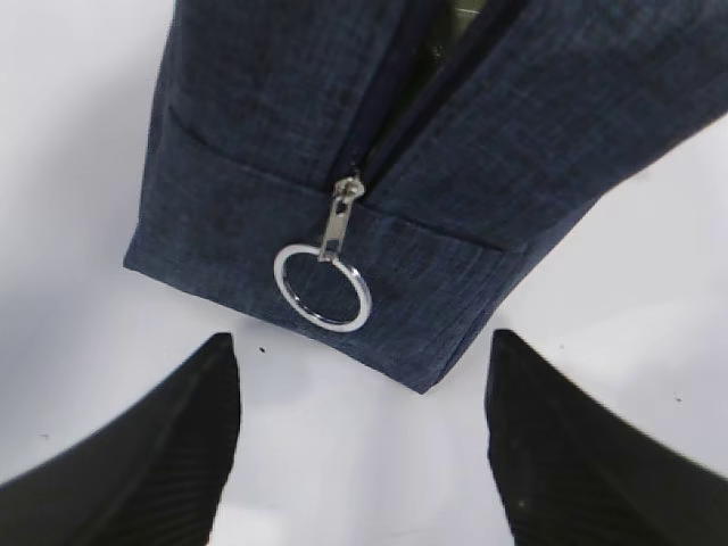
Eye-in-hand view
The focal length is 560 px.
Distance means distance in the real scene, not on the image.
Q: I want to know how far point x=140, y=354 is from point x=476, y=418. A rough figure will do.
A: Approximately 129 mm.
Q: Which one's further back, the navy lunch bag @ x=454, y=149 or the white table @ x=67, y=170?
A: Looks like the white table.
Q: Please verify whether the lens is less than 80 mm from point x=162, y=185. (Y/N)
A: N.
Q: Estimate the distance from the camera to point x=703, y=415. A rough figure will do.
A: 241 mm from the camera.
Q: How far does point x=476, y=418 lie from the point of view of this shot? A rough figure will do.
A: Approximately 219 mm.
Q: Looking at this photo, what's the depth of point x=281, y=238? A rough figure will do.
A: Its depth is about 159 mm.
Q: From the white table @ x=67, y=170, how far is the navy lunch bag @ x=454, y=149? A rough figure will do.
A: Roughly 190 mm in a straight line.
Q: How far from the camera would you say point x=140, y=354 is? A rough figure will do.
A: 203 mm or so.
